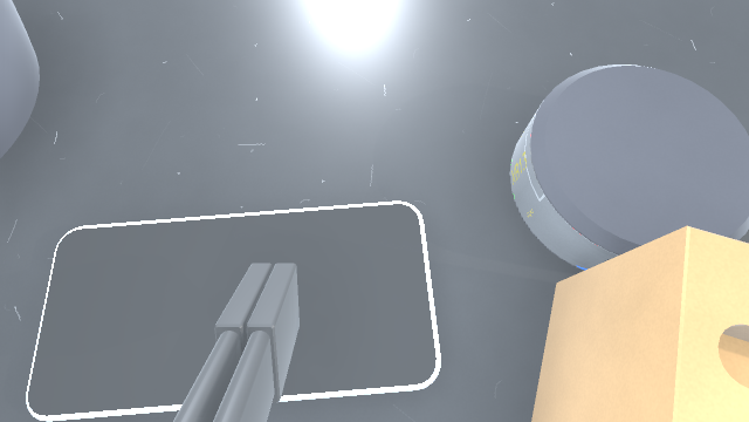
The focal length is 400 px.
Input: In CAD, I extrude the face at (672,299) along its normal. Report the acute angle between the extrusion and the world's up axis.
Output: 90°
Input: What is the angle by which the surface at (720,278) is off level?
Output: 0°
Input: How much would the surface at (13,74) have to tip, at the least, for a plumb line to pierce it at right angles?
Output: 69°
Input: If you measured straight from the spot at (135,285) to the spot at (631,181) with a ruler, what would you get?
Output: 19.5 centimeters
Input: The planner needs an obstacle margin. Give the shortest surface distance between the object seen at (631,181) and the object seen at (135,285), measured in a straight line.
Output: 4.2 centimeters
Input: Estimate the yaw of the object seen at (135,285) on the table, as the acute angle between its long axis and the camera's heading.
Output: 88°
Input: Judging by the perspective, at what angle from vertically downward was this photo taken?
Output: 20°
